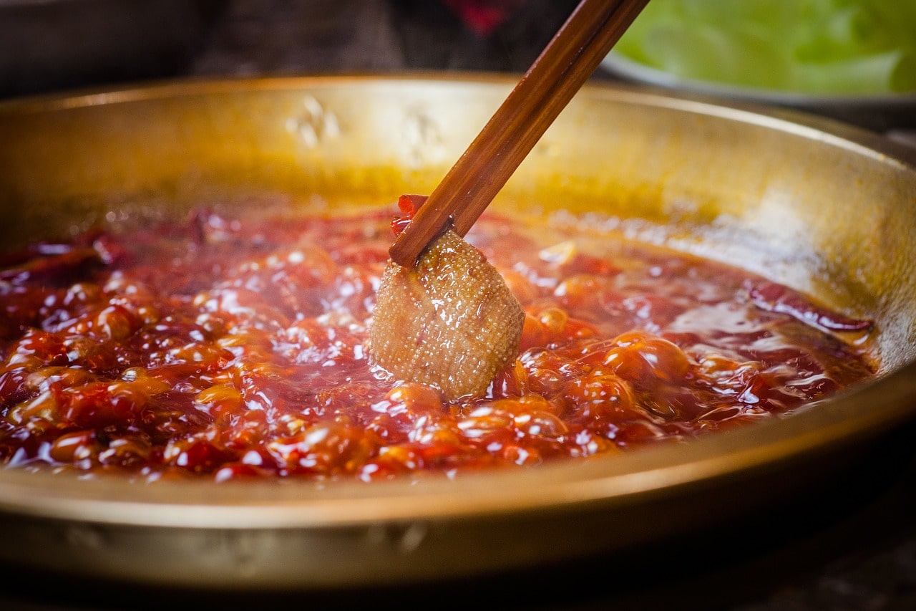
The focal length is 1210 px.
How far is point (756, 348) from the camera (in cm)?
37.2
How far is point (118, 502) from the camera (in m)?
0.24
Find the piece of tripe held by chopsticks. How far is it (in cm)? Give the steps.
Position in the image: (445, 319)
Endpoints: (425, 250), (467, 395)
Span in the image = √((467 − 425)² + (395 − 250)²) = 151 px
True span ≈ 4.1 cm
Distance from the camera = focal length × true span ÷ span in the image = 1210 × 4.1 ÷ 151 = 32.9 cm
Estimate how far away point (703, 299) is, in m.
0.41
